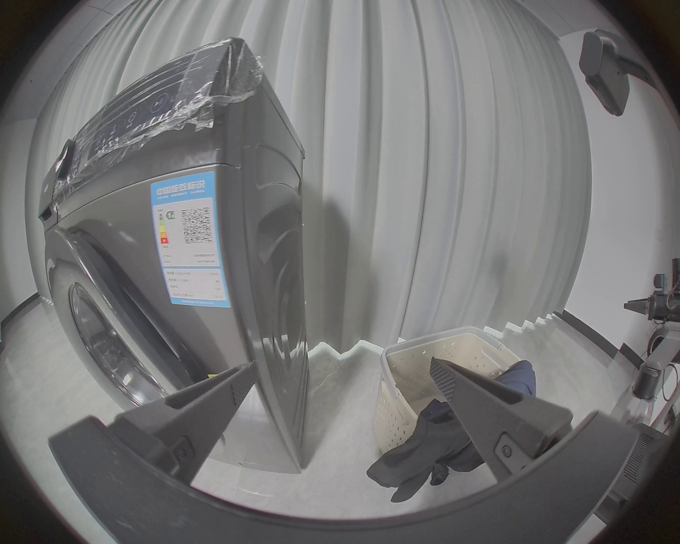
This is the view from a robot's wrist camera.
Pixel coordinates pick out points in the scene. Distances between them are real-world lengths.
Q: Compute the norm of the vector from pixel <457, 346> to pixel <409, 138>. Use a full sentence.
A: Going straight from pixel <457, 346> to pixel <409, 138> covers 756 mm.
Q: What is the depth value of pixel <457, 346>? Use a full sentence.
A: The camera sees pixel <457, 346> at a depth of 532 mm.
Q: Find the distance between pixel <391, 322> and pixel <446, 251>. Use a full sentence.
A: Between pixel <391, 322> and pixel <446, 251>, the distance is 398 mm.
Q: Could you estimate how far pixel <391, 322> is from the camera? Use a full sentence.
A: The camera sees pixel <391, 322> at a depth of 824 mm.
